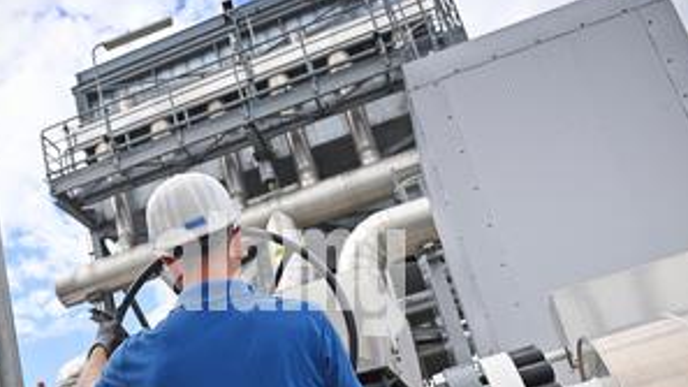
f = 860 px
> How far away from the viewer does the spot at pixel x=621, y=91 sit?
3.83m
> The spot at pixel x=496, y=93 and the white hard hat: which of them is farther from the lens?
The spot at pixel x=496, y=93
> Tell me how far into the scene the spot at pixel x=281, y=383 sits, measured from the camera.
2.26m
